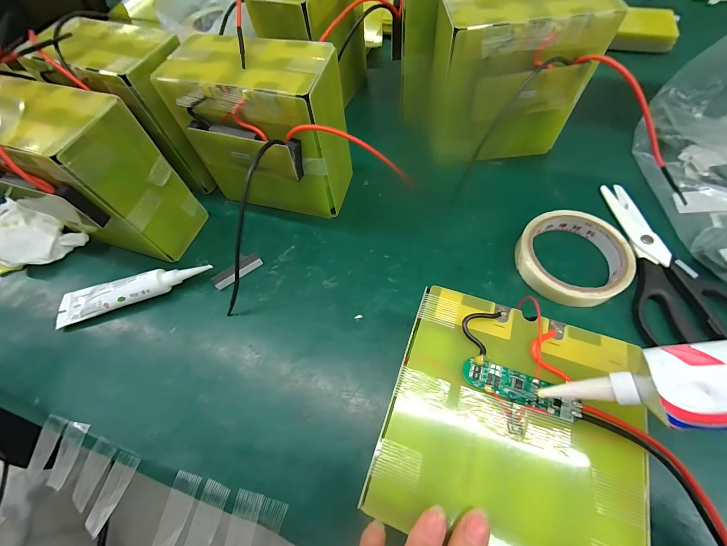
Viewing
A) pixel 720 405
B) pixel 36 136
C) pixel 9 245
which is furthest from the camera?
pixel 9 245

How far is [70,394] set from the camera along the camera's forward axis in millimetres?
277

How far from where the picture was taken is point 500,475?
0.17m

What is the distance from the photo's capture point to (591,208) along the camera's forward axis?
33.1cm

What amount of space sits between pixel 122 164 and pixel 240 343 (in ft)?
0.60

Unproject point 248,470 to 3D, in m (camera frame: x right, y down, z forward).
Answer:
(-0.089, 0.153, 0.239)

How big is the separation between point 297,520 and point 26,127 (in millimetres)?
375

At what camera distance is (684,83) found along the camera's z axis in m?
0.33

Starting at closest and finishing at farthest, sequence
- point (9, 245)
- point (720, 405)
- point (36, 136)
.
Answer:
point (720, 405) < point (36, 136) < point (9, 245)

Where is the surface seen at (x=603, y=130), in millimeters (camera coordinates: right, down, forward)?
(301, -178, 390)

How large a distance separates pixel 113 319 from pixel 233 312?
127 mm

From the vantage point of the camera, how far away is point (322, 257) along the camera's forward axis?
1.096ft

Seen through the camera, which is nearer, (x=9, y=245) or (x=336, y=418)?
(x=336, y=418)

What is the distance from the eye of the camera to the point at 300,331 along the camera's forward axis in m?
0.29

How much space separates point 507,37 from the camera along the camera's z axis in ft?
0.86

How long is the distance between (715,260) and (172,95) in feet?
1.64

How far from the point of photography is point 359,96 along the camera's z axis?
47.9 cm

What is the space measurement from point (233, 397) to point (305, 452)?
7.8 centimetres

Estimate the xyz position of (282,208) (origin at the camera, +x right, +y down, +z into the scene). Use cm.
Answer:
(-9.5, -7.5, 36.6)

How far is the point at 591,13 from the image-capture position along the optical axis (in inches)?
9.88

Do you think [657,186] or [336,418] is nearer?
[336,418]

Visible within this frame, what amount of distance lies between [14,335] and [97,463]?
6.87 inches

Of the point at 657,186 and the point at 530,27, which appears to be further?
the point at 657,186
